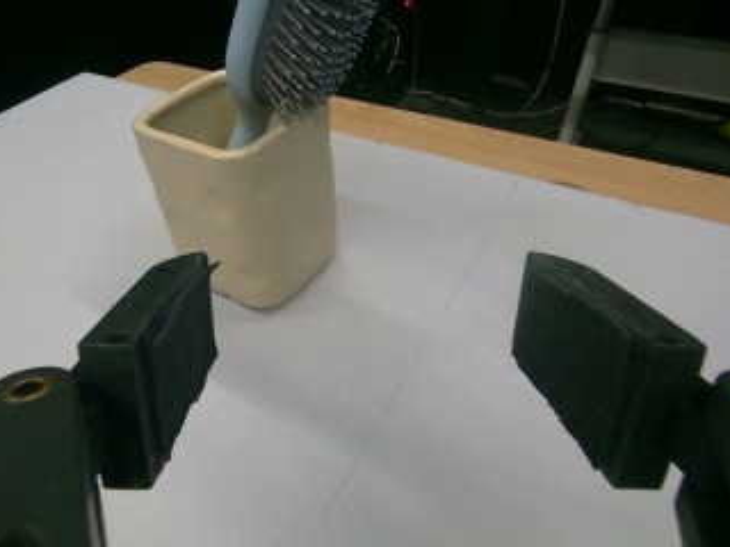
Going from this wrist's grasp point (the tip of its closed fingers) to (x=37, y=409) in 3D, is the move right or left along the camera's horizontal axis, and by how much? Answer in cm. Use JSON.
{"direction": "left", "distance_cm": 4.1}

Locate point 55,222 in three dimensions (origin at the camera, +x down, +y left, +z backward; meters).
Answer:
(-0.039, 0.235, -0.357)

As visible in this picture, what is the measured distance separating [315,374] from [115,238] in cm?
19.2

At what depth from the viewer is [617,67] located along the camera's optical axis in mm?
1459

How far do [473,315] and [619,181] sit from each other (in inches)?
8.43

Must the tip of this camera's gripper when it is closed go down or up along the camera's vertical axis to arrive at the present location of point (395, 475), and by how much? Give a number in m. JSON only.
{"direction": "down", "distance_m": 0.082}

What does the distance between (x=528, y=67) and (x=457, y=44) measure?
24.6 cm

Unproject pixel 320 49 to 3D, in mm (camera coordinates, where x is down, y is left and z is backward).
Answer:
(-97, 20, -213)

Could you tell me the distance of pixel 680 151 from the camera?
1.701 m

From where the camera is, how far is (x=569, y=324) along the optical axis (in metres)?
0.087

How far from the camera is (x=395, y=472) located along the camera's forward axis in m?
0.220

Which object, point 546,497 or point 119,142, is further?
point 119,142

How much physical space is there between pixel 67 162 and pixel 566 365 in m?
0.459

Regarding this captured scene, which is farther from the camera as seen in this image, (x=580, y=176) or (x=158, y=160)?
(x=580, y=176)

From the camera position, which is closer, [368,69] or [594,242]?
[594,242]

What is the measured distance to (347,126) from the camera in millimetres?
483

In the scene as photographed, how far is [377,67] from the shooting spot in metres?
1.920

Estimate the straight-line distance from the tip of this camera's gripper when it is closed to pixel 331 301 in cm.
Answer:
18.3

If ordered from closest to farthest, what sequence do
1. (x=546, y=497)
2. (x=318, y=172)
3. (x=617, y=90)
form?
(x=546, y=497)
(x=318, y=172)
(x=617, y=90)

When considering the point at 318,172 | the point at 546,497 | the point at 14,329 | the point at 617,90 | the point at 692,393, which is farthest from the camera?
the point at 617,90

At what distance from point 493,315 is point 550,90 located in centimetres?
153.5

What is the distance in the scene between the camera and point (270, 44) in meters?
0.205

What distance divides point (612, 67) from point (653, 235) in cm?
136.7

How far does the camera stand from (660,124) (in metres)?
1.832

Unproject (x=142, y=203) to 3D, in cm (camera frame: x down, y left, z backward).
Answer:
(-5.4, 17.2, -37.0)

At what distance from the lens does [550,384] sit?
0.093 meters

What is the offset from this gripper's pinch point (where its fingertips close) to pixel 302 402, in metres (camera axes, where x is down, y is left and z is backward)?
(0.058, 0.031, -0.133)
